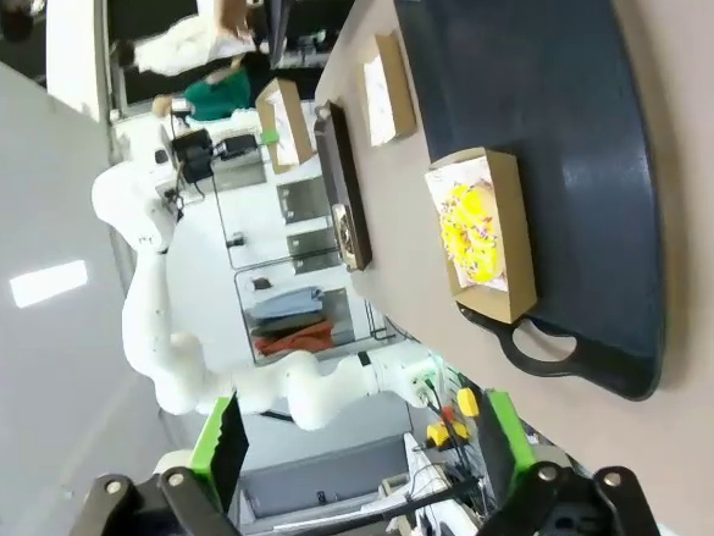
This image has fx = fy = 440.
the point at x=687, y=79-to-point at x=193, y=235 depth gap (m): 4.1
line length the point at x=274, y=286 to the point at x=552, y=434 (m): 4.3
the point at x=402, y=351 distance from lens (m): 1.1
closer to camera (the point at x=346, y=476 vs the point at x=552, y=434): point at x=552, y=434
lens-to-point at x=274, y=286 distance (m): 4.5
